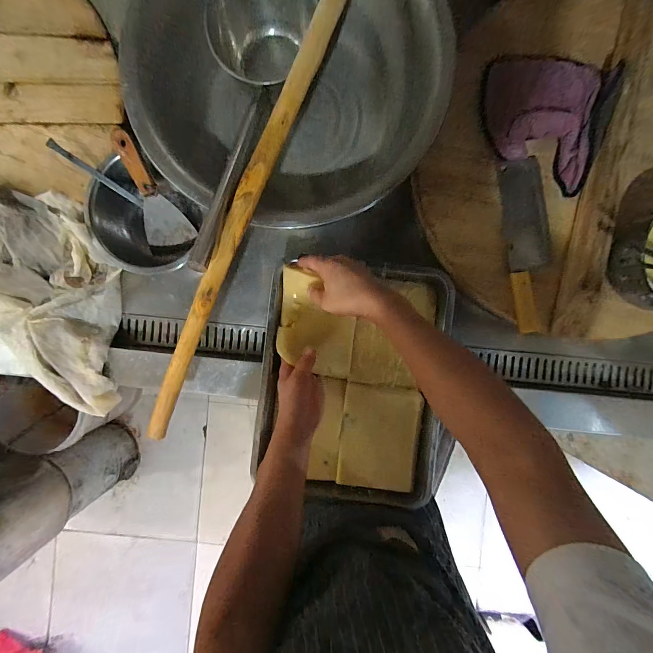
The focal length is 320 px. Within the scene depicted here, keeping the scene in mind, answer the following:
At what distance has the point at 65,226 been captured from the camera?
0.513m

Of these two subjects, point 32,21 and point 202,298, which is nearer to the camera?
point 202,298

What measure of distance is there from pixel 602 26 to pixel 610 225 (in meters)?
0.331

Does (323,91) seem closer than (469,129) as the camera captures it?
No

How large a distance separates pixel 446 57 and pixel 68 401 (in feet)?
2.601

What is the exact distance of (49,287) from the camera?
0.556 m

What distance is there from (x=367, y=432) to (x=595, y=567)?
13.00 inches

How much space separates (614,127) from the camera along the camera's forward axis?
1.543ft

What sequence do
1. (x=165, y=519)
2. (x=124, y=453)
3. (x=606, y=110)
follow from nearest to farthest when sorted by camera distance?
(x=606, y=110), (x=124, y=453), (x=165, y=519)

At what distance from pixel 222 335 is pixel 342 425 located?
274 millimetres

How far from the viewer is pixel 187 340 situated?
1.408ft

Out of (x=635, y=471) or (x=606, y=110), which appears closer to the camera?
(x=606, y=110)

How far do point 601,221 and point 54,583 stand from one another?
91.45 inches

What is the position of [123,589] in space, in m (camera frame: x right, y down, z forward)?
(-0.962, 1.248, 1.511)

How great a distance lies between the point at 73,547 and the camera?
1456 mm

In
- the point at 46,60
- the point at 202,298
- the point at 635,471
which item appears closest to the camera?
the point at 202,298

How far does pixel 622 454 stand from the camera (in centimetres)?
90.2

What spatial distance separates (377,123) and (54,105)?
545 millimetres

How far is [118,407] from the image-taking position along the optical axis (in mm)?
1271

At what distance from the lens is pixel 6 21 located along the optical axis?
516mm

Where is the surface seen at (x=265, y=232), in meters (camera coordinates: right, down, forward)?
(-0.110, -0.171, 0.576)

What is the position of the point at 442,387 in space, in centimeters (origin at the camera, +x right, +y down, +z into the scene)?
(12.5, 6.6, 34.3)

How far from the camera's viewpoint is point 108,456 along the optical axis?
3.959 feet
